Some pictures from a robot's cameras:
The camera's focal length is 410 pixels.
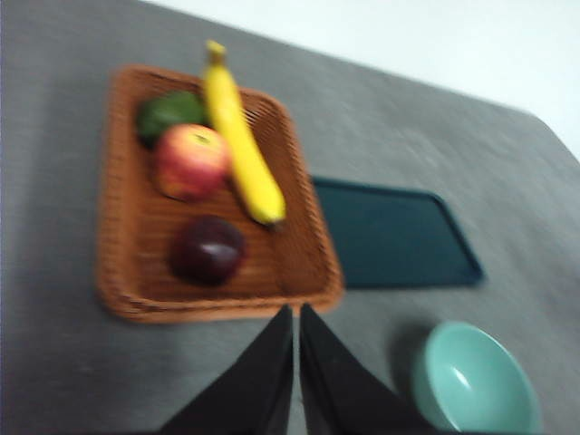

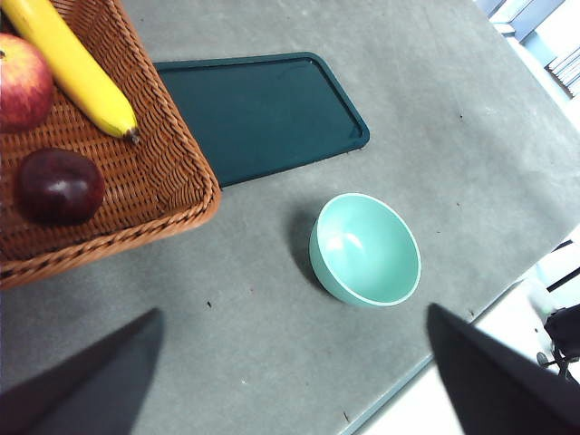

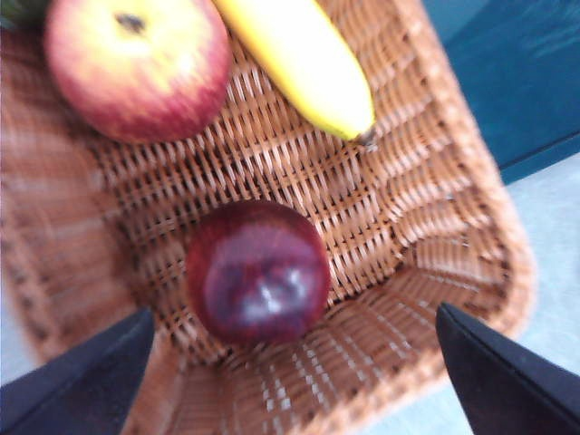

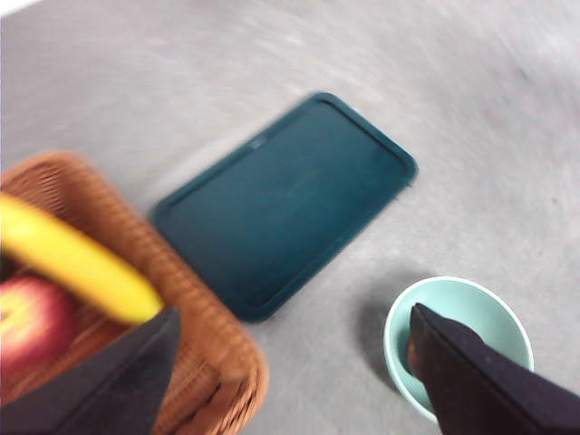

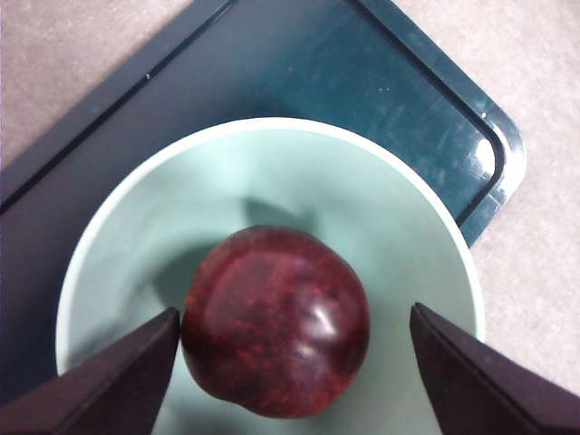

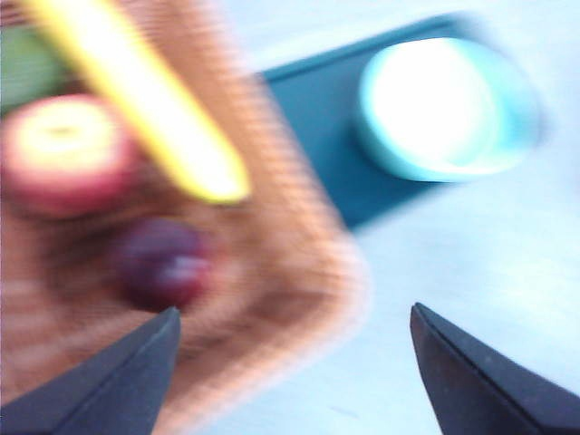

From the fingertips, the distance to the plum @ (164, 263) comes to 123mm.
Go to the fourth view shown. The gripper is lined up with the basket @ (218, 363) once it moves 65mm left and 160mm down.
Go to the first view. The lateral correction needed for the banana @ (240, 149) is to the left.
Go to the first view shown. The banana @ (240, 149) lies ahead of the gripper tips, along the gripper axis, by 320mm.
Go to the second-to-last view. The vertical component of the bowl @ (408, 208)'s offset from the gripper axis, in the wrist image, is 26mm up.
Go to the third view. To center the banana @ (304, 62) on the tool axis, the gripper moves 3mm right and 71mm up.
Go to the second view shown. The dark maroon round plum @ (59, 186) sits 240mm from the gripper's fingertips.
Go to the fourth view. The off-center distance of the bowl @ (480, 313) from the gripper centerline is 163mm right.
